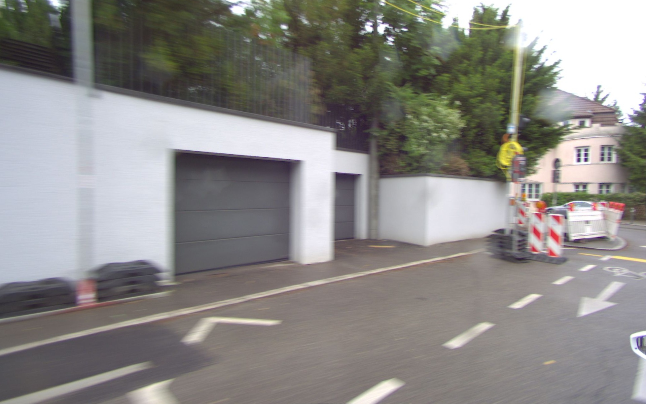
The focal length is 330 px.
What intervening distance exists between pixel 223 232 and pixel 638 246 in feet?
40.8

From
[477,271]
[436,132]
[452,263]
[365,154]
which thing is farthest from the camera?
[365,154]

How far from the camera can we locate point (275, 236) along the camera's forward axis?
6.96 metres

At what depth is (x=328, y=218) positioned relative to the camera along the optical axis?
24.1ft

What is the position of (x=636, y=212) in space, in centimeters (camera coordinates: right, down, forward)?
(2383, 59, 2538)

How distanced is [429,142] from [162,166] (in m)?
7.74

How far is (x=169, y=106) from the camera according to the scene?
513 cm

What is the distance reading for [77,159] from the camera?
4020 mm

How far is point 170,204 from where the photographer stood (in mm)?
5504

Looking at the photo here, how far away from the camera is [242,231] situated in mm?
6472

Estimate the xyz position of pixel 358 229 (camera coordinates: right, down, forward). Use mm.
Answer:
(1097, 799, 11094)

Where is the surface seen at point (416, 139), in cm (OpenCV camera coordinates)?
(280, -191, 1022)

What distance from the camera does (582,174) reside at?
2918 cm

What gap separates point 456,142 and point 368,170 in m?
3.25

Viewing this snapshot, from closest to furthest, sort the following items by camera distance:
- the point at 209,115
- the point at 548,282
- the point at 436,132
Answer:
1. the point at 209,115
2. the point at 548,282
3. the point at 436,132

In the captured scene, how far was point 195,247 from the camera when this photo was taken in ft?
19.4

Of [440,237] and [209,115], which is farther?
[440,237]

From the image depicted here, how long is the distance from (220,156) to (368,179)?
592cm

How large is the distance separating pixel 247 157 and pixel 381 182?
18.8ft

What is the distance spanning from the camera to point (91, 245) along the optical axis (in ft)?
14.9

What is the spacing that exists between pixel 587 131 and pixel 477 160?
25.2 metres

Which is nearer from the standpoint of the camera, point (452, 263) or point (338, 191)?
point (452, 263)
